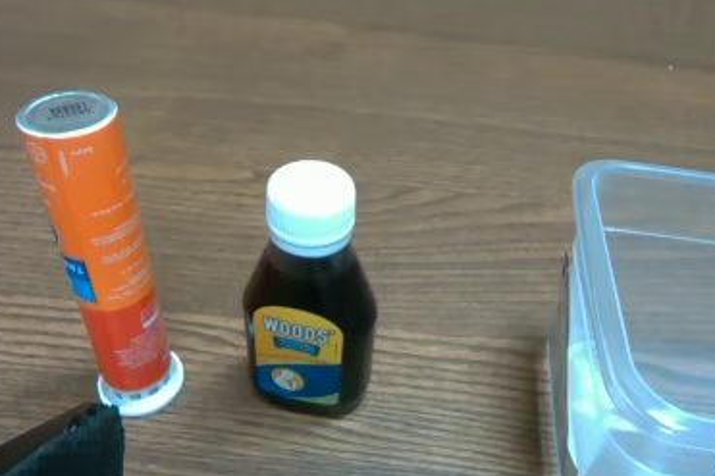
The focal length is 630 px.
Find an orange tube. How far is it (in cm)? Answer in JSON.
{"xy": [93, 247], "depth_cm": 19.9}
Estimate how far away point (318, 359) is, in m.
0.24
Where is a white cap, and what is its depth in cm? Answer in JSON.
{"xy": [313, 207], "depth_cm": 20.3}
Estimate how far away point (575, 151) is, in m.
0.46
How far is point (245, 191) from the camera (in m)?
0.38
